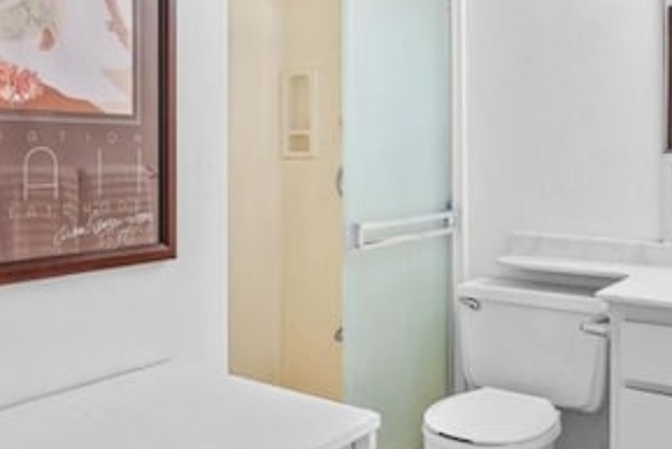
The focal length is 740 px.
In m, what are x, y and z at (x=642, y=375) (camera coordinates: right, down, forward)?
(0.82, 0.40, 1.98)

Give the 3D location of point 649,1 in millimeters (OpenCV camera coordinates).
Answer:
(1073, -766, 2522)

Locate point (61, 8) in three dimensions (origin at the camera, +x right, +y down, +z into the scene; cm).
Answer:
(-42, -33, 111)

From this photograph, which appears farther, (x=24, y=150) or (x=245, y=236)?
(x=245, y=236)

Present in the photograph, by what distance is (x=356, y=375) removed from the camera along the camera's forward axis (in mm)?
2541

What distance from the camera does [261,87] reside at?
279 centimetres

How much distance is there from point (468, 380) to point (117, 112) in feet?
6.09

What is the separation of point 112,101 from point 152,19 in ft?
0.55

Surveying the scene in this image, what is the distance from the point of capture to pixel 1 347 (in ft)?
3.53

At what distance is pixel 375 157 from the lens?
2576 millimetres

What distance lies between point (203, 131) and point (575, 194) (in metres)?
1.73

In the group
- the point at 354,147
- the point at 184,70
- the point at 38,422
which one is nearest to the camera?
the point at 38,422

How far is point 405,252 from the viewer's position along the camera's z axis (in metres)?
2.74

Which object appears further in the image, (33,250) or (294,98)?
(294,98)

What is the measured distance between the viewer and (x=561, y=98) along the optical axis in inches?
107

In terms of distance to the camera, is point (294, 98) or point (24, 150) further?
point (294, 98)

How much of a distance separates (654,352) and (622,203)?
778mm

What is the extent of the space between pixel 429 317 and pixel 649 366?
1028 millimetres

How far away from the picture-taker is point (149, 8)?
124cm

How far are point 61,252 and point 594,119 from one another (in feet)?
6.80

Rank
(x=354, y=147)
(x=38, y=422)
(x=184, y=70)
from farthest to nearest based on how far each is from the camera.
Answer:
(x=354, y=147) → (x=184, y=70) → (x=38, y=422)

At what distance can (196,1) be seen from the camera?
1.36 metres

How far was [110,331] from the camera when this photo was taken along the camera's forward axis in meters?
1.23
